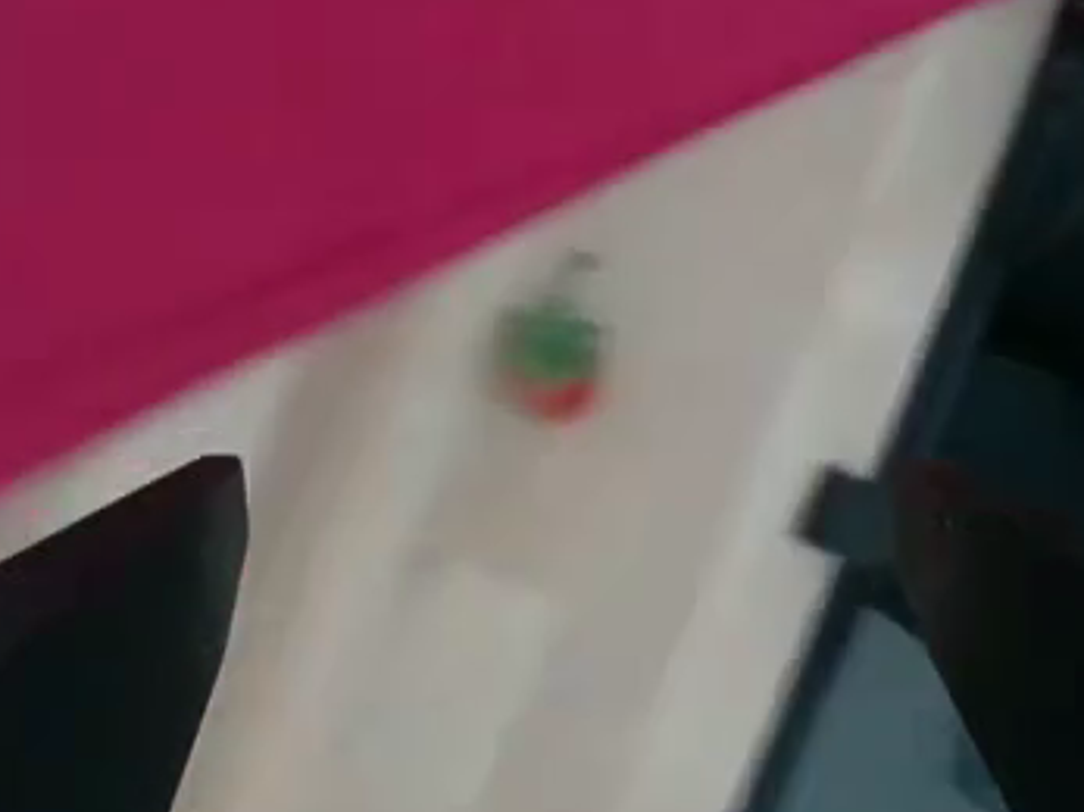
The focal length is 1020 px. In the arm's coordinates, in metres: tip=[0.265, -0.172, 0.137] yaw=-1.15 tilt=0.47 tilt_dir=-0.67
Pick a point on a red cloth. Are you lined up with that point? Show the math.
Red cloth: pixel (139, 39)
Spot straight below the gripper: (282, 340)
Offset right in the picture ≈ -0.030 m
Offset up in the picture ≈ 0.066 m
Picture right, in the arm's axes = (cos(yaw), sin(yaw)) = (cos(-1.15), sin(-1.15)) = (0.408, -0.913)
Picture up, in the arm's axes = (-sin(yaw), cos(yaw)) = (0.913, 0.408)
Move = offset right × picture right + offset up × picture up = -0.030 × (0.408, -0.913) + 0.066 × (0.913, 0.408) = (0.048, 0.054) m
New position = tip + move = (0.265, -0.172) + (0.048, 0.054) = (0.313, -0.118) m
Length of the move = √(0.048² + 0.054²) = 0.072 m
Lined up (within 0.02 m)? 0.072 ≥ 0.02, so no
